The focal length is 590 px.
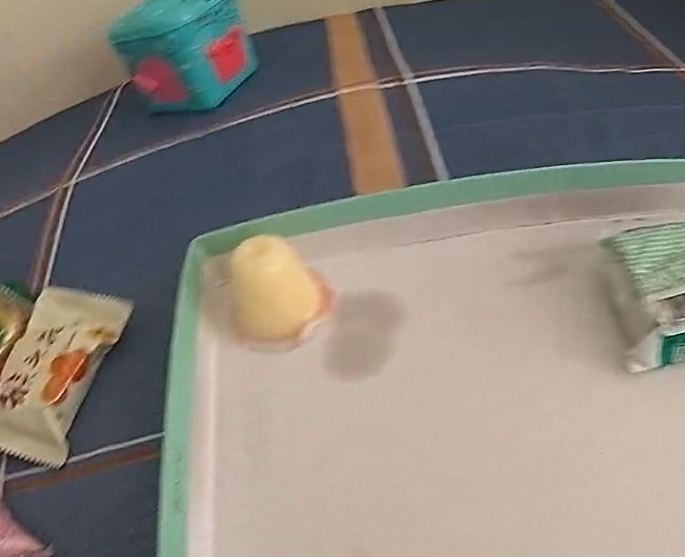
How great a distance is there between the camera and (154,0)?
40.5cm

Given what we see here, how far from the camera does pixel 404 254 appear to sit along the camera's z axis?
275 mm

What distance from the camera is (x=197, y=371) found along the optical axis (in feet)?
0.788

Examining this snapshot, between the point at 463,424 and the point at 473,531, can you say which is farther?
the point at 463,424

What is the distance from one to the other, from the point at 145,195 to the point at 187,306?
0.146 metres

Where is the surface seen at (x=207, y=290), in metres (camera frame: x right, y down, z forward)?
(-0.062, 0.004, 0.267)

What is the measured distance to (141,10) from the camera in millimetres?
395

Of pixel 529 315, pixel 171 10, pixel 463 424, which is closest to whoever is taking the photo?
pixel 463 424

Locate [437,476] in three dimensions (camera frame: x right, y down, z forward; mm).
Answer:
(34, 70, 197)

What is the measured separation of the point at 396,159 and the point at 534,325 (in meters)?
0.137

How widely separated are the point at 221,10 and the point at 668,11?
380 mm

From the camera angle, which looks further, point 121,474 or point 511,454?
point 121,474

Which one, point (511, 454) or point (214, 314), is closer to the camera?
point (511, 454)

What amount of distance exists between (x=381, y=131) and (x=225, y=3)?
168 mm

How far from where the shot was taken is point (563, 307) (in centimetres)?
23.7

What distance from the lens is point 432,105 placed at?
0.359 m

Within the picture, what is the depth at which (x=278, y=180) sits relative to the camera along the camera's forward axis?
1.104 feet

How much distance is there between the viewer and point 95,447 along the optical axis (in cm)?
24.1

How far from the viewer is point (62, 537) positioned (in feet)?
0.701

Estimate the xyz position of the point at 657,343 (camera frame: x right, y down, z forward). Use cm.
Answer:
(11.9, 1.9, 19.9)

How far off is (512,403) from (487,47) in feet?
0.997

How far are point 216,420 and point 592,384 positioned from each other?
153 mm

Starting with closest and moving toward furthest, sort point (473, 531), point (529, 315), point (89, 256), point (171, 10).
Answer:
point (473, 531) < point (529, 315) < point (89, 256) < point (171, 10)
